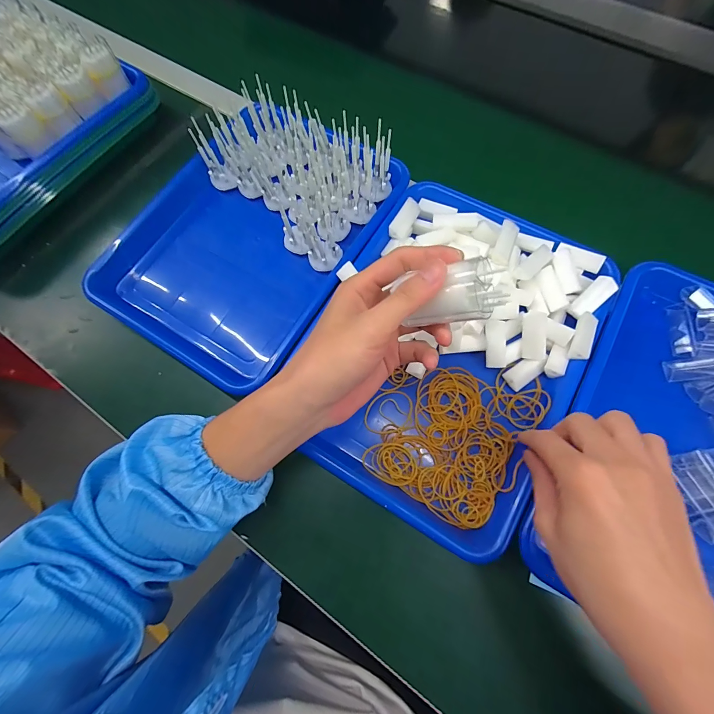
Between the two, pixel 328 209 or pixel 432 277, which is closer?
pixel 432 277

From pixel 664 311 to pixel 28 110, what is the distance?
28.99 inches

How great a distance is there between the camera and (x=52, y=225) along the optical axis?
0.42 meters

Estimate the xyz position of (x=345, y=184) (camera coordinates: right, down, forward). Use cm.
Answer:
(-1.3, -19.8, 37.7)

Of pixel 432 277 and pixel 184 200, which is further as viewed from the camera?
pixel 184 200

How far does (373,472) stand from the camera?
1.012ft

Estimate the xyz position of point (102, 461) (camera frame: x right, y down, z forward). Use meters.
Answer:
(-0.213, 0.088, 0.276)

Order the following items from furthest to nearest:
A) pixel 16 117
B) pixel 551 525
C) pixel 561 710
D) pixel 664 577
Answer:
pixel 16 117
pixel 561 710
pixel 551 525
pixel 664 577

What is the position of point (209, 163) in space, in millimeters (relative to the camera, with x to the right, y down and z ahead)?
(-177, -232, 396)

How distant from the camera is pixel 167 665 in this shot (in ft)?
0.86

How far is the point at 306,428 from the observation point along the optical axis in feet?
0.77

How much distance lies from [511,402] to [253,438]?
0.800 ft

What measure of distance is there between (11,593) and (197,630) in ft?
0.52

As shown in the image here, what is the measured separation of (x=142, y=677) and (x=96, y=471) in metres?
0.15

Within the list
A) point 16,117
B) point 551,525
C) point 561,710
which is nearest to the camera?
point 551,525

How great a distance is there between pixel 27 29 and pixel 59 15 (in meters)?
0.05

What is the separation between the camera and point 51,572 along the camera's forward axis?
238 millimetres

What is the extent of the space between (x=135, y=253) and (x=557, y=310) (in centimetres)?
47.6

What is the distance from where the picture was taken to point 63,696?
203 mm

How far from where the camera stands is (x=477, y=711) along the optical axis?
30.4 centimetres

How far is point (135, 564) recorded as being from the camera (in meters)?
0.26

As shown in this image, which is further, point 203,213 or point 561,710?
point 203,213

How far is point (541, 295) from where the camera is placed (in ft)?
1.11
